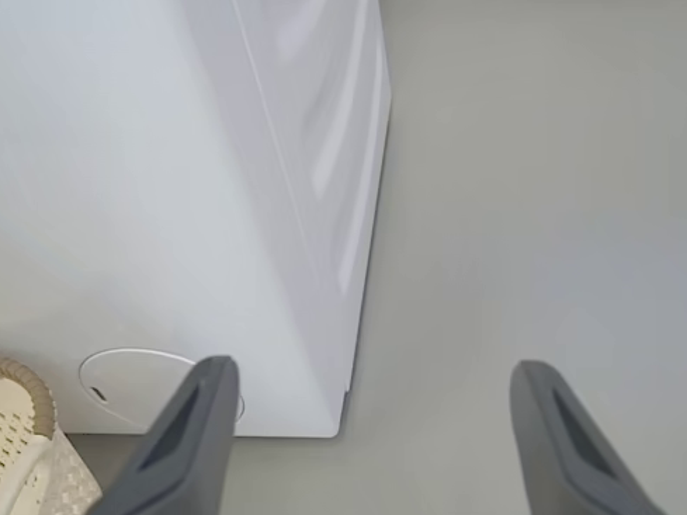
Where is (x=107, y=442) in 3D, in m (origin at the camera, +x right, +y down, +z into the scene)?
(-0.169, 0.134, 0.497)

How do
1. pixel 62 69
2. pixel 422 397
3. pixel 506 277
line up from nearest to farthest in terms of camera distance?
pixel 62 69, pixel 422 397, pixel 506 277

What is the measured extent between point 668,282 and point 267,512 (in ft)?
1.040

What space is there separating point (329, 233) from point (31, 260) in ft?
0.553

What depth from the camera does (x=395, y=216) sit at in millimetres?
589

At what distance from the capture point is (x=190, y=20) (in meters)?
0.241

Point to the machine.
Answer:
(86, 44)

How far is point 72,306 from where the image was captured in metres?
0.369

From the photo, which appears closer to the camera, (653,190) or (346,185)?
(346,185)

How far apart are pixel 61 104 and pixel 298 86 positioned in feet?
0.422

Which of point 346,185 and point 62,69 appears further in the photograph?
point 346,185

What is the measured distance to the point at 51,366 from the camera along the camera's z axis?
1.383 ft

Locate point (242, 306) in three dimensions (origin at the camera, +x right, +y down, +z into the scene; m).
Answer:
(-0.051, 0.025, 0.350)

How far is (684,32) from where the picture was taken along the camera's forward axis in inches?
26.69

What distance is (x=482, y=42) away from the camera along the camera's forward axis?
0.735 meters

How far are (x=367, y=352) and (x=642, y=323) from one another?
0.191 metres

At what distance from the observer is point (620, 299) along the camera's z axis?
19.09 inches

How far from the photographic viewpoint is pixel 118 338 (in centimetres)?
38.7
